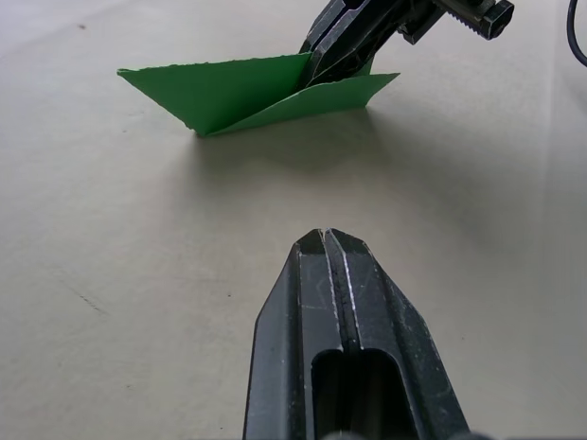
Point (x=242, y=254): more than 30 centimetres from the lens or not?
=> Nope
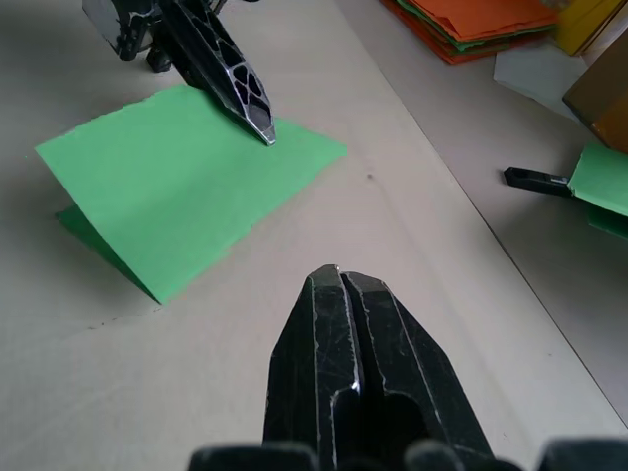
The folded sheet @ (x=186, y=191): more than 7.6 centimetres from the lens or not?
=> Yep
